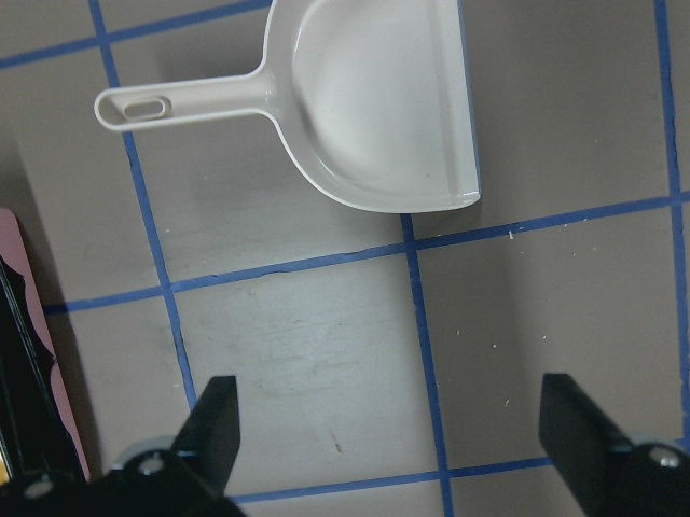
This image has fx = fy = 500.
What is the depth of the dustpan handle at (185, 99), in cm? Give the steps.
Physical span ≈ 14.2 cm
Endpoints: (95, 111), (274, 89)
Span in the image = sqrt((274 - 95)^2 + (111 - 89)^2) = 180 px
Depth = focal length * physical span / span in the image = 500 * 14.2 / 180 = 39.4 cm
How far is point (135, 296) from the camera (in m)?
0.491
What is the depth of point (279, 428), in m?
0.509
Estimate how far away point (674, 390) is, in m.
0.481
